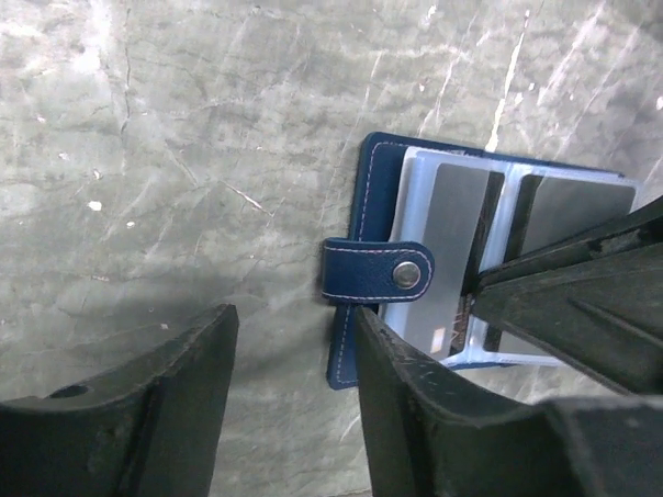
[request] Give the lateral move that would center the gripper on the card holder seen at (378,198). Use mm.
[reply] Right: 23 millimeters
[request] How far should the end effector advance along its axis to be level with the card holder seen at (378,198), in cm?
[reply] About 4.1 centimeters
